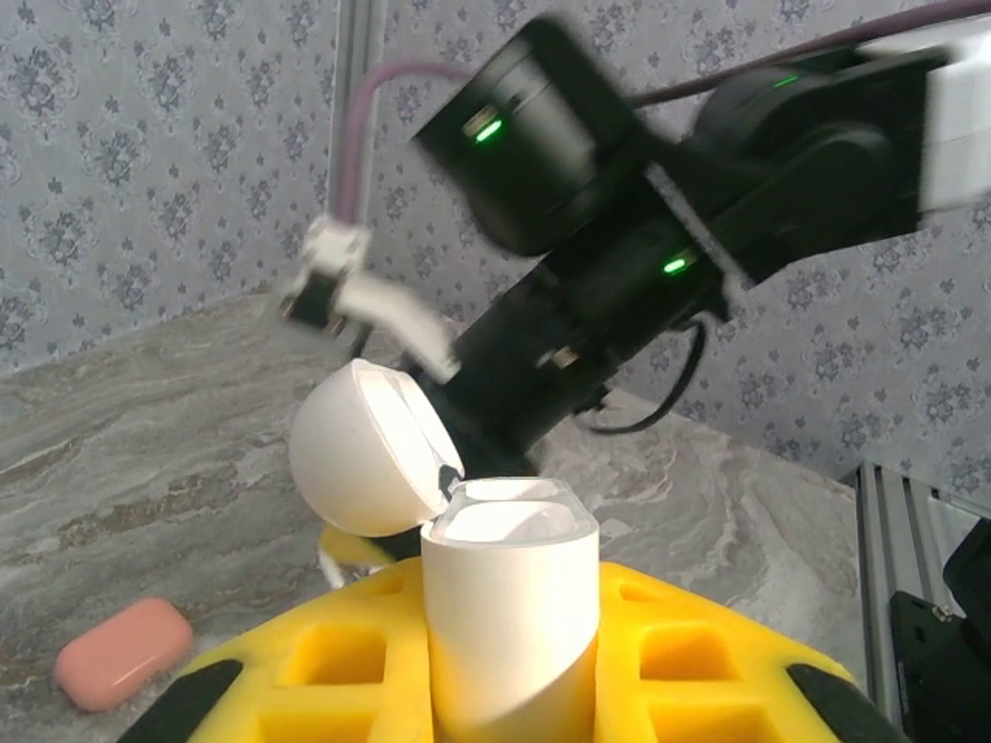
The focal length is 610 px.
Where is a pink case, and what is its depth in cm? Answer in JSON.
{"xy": [143, 641], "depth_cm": 32.6}
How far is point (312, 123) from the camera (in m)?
0.77
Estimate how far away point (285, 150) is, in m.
0.74
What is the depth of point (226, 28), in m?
0.61
